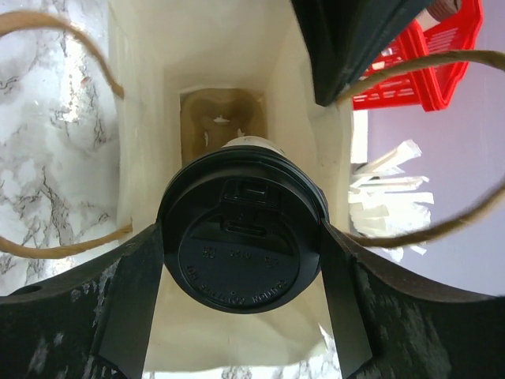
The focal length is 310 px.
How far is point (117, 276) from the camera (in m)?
0.095
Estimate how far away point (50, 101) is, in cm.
32.3
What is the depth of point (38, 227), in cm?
31.4
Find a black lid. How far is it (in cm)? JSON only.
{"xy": [241, 213], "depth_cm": 14.1}
